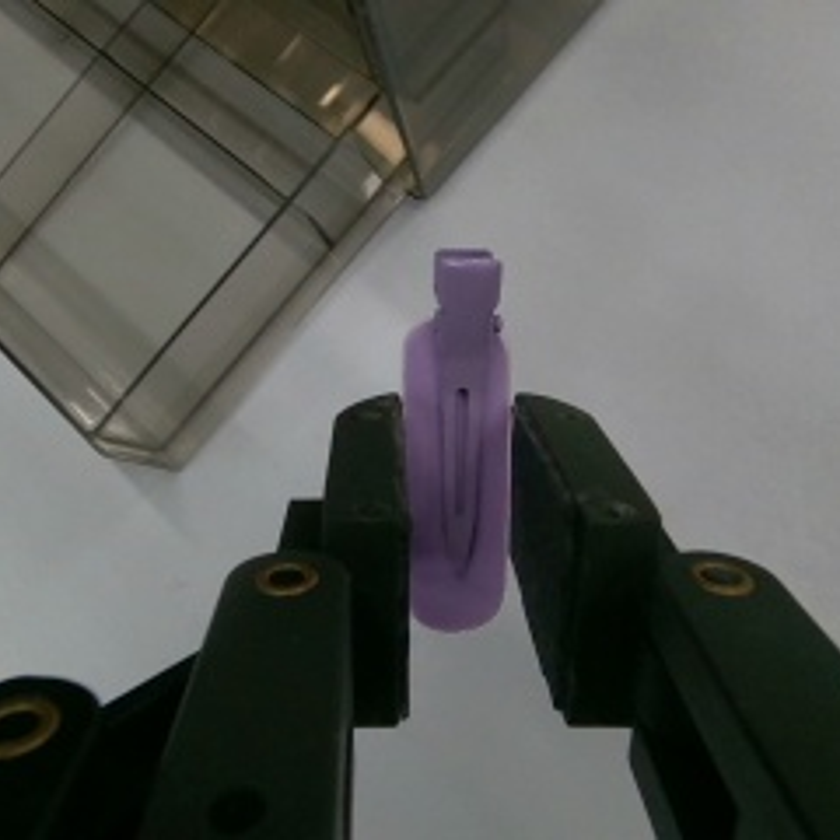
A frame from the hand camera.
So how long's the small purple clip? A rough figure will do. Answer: 5 centimetres
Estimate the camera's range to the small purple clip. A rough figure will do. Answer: 9 centimetres
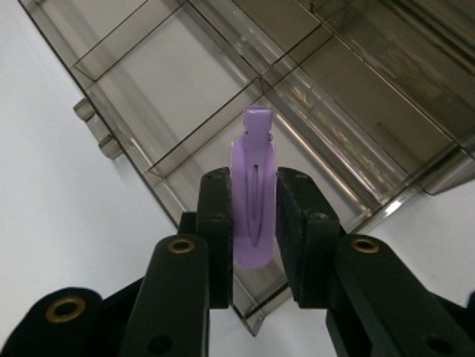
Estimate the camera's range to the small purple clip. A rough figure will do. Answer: 9 centimetres
